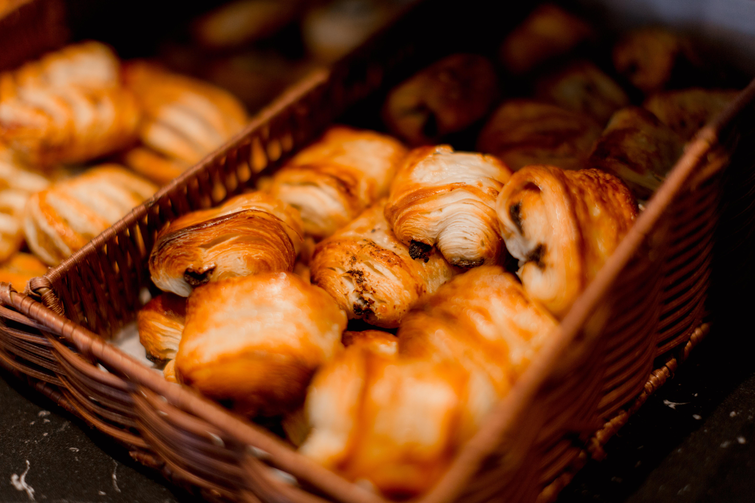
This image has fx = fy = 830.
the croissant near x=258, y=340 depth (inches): 13.7
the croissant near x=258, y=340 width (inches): 2.3
